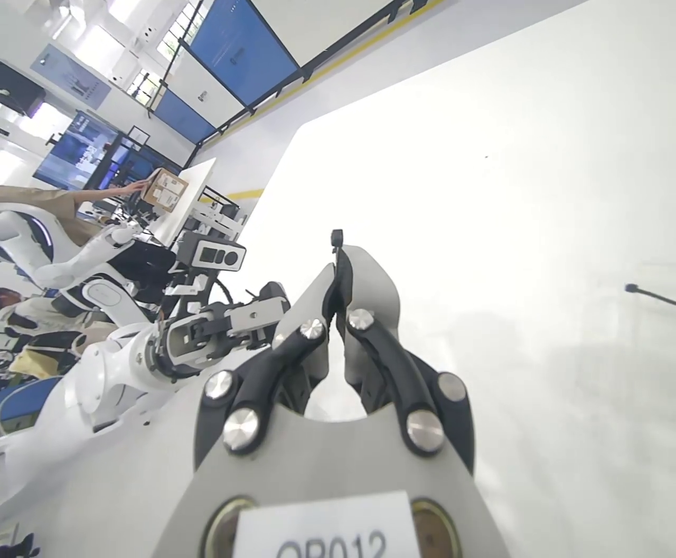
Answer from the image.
the depth at point (570, 350), in m? Return JSON.
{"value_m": 0.18}
What is the distance between the camera and point (604, 178), in m? Return JSON.
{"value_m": 0.21}
Going by depth from the camera, is point (168, 131) the nearer one relative to point (434, 108)? Return JSON.
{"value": false}
